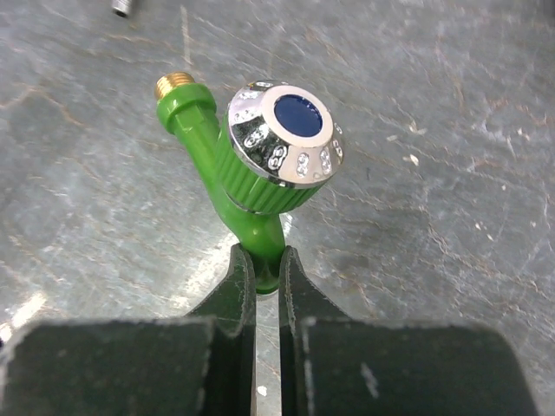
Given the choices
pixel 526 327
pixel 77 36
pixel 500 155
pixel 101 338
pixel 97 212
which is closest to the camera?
pixel 101 338

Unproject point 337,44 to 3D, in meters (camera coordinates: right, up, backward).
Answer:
(0.051, 0.136, -0.279)

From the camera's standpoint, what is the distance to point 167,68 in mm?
309

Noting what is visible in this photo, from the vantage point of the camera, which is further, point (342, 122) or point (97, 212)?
point (97, 212)

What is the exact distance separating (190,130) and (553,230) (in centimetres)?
24.2

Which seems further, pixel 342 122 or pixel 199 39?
pixel 199 39

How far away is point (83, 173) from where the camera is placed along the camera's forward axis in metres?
0.31

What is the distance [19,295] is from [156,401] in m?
0.35

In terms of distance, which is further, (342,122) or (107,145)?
(107,145)

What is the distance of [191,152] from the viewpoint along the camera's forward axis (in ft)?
0.49

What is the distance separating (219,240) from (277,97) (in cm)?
19.0

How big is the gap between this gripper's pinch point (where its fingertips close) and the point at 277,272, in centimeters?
1.3

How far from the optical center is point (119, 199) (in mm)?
297

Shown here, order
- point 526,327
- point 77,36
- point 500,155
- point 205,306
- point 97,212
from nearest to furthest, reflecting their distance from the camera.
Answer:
point 205,306 → point 526,327 → point 500,155 → point 97,212 → point 77,36

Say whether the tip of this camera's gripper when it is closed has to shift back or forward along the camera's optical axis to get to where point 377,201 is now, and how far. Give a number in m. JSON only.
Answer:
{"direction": "forward", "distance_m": 0.103}

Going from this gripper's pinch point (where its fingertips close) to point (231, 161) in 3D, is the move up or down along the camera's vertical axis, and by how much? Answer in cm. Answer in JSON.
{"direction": "up", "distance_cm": 3.4}

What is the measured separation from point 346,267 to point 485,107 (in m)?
0.16

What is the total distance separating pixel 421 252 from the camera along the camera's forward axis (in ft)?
0.79

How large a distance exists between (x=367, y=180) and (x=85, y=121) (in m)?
0.26

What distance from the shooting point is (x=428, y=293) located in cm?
23.4

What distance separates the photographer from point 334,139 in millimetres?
100

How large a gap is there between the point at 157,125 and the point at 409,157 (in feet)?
0.70

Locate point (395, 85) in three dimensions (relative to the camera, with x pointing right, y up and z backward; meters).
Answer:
(0.094, 0.096, -0.264)

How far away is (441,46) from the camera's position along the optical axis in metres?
0.26

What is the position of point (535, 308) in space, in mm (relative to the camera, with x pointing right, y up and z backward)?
(170, -66, -220)

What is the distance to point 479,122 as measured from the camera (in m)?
0.25

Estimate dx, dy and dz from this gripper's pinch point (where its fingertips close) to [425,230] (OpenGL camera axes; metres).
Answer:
(0.109, 0.005, -0.093)
